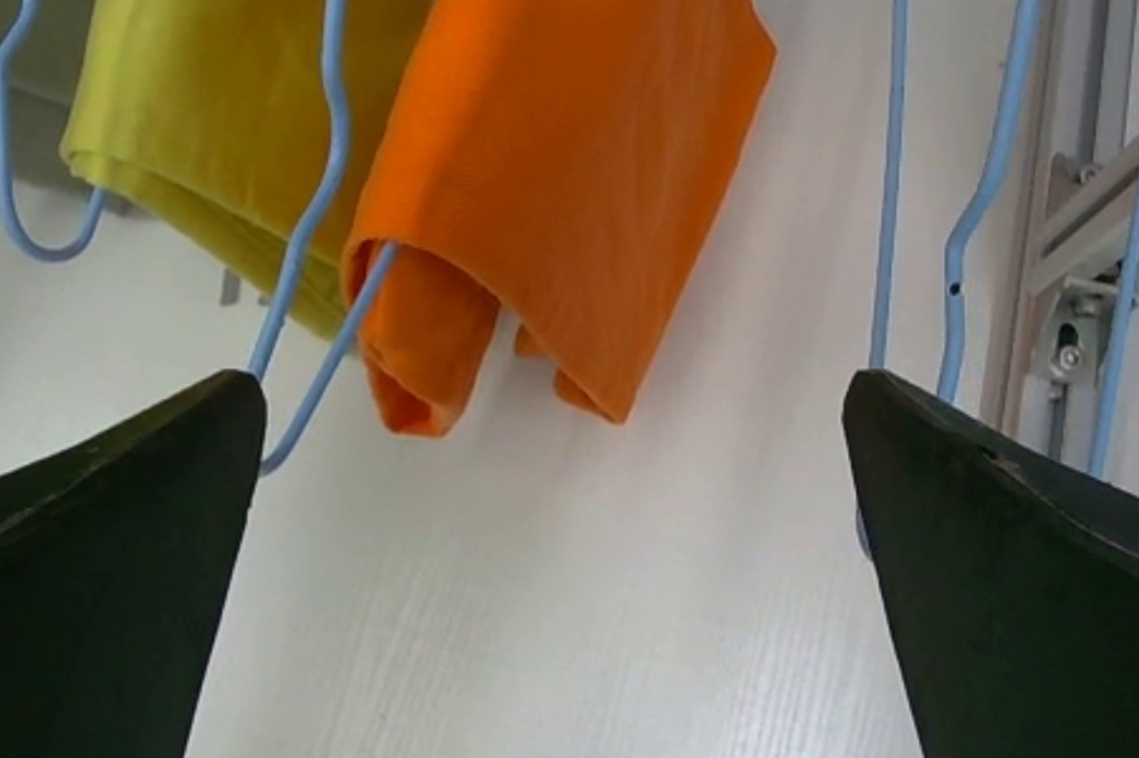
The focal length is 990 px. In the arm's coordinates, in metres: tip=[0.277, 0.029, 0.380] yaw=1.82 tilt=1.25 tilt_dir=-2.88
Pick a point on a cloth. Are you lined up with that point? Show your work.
Cloth: pixel (203, 114)
Where the gripper would land if it went straight down: (586, 572)
Gap right in the image ≈ -0.112 m
Gap up in the image ≈ 0.115 m
Image right, in the arm's axes = (cos(yaw), sin(yaw)) = (cos(1.82), sin(1.82)) = (-0.247, 0.969)
Image up, in the arm's axes = (-sin(yaw), cos(yaw)) = (-0.969, -0.247)
Move = gap right × image right + gap up × image up = -0.112 × (-0.247, 0.969) + 0.115 × (-0.969, -0.247) = (-0.084, -0.137) m
New position = tip + move = (0.277, 0.029) + (-0.084, -0.137) = (0.193, -0.108) m
Distance to move = √((-0.084)² + (-0.137)²) = 0.161 m
Lined up (within 0.02 m)? 0.161 ≥ 0.02, so no
